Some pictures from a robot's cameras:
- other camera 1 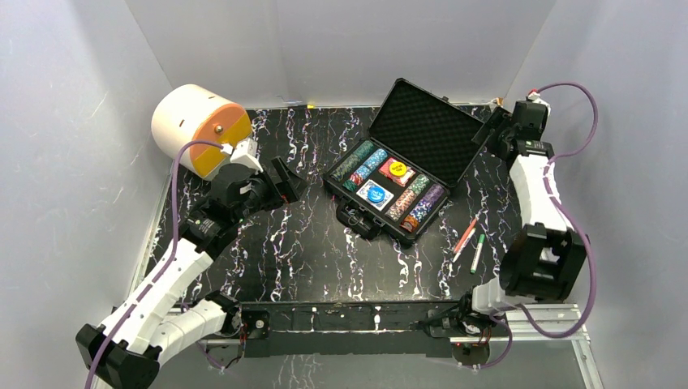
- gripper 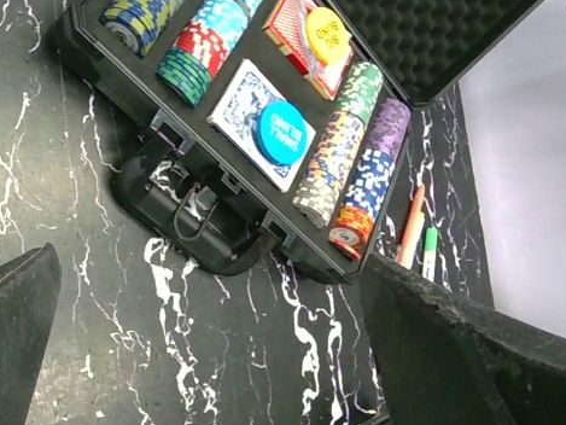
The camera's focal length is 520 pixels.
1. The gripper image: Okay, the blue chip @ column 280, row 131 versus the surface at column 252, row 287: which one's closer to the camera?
blue chip @ column 280, row 131
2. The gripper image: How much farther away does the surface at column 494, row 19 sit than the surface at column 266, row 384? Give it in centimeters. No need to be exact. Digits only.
11
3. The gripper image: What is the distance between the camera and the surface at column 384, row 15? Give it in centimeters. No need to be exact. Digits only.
54
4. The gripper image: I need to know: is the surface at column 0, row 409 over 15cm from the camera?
No
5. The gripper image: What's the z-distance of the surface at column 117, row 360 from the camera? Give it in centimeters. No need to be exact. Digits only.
37
